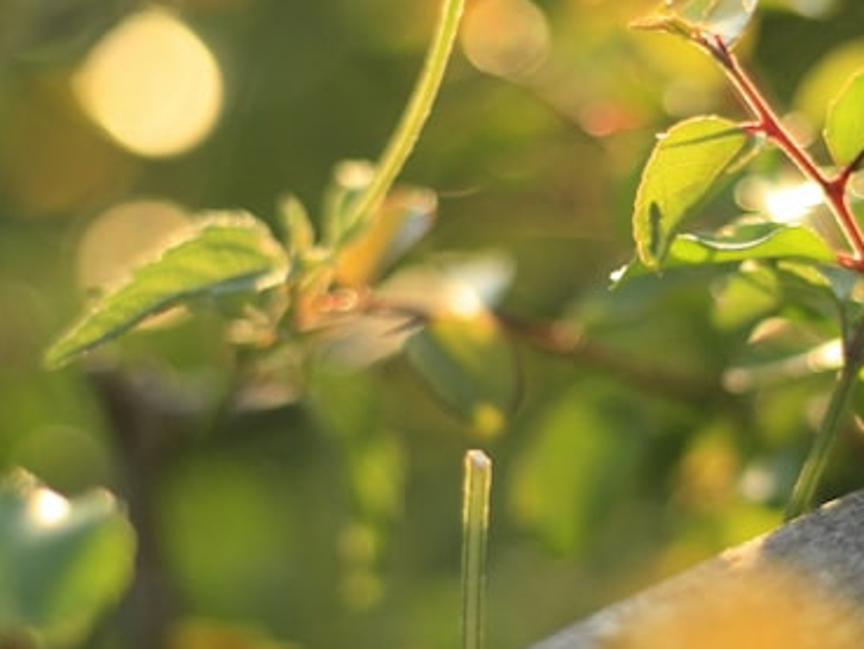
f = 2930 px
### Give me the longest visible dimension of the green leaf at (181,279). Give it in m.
0.03

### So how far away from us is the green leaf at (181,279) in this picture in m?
0.35

